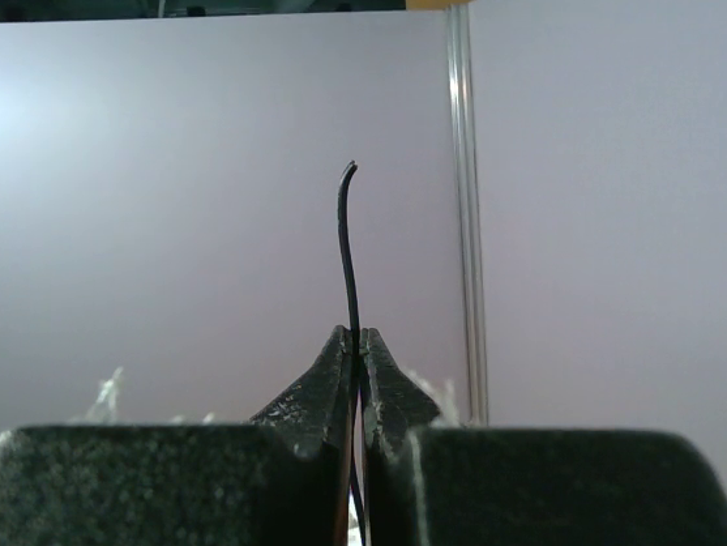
the surface at <73, 1> camera depth: 366 centimeters
sensor-to-surface at <106, 285> distance: 84 centimeters
the surface at <582, 396>–the surface at <73, 1> distance: 435 centimeters
